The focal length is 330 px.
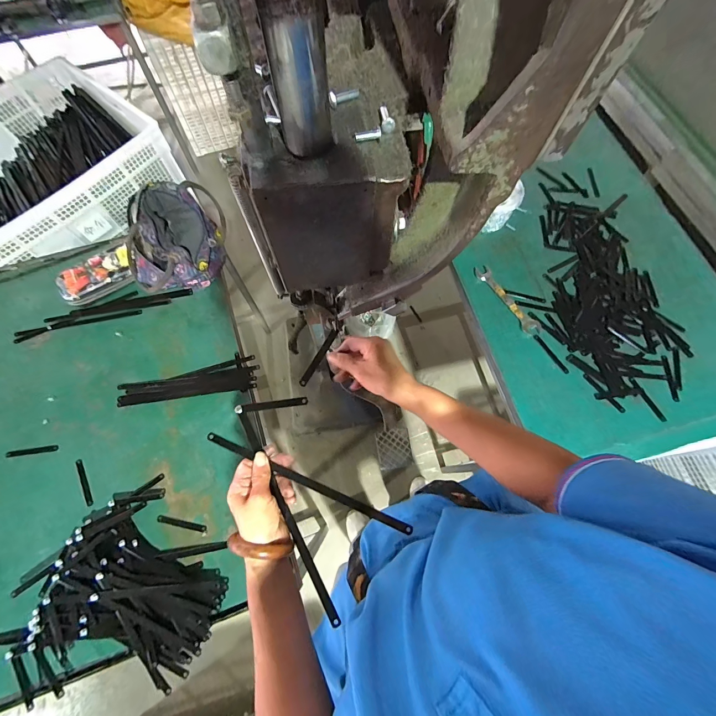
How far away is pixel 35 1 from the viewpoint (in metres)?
1.37

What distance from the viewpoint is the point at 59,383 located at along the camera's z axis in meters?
0.77

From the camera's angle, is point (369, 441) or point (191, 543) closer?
point (191, 543)

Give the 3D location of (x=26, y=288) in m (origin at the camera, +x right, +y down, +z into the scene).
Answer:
(-0.895, -0.189, 0.887)

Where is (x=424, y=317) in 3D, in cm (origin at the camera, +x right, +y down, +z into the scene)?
(33.7, -20.7, 167.2)

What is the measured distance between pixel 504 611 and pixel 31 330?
1117 millimetres

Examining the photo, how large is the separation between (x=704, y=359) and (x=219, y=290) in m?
1.15

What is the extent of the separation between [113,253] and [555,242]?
113.5 cm

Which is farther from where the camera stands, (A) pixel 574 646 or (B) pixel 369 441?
(B) pixel 369 441

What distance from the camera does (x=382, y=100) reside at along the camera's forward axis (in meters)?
0.23

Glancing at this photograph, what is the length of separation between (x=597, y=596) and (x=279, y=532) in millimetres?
322

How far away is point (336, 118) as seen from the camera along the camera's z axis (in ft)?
0.73

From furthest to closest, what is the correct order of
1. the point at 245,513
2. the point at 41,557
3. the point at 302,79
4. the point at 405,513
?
the point at 41,557 → the point at 405,513 → the point at 245,513 → the point at 302,79

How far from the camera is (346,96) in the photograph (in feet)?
0.76

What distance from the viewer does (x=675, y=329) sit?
752mm

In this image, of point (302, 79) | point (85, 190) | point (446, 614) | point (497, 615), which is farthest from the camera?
point (85, 190)

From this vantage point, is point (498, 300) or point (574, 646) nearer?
point (574, 646)

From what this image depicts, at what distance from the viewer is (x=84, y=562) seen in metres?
0.62

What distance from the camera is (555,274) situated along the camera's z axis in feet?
2.64

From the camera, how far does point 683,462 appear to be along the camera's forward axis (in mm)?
1220

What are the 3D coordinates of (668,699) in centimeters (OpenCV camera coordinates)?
(15.7, 17.2, 16.5)

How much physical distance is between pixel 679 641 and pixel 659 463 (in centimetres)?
150.3

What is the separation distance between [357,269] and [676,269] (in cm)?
94.7
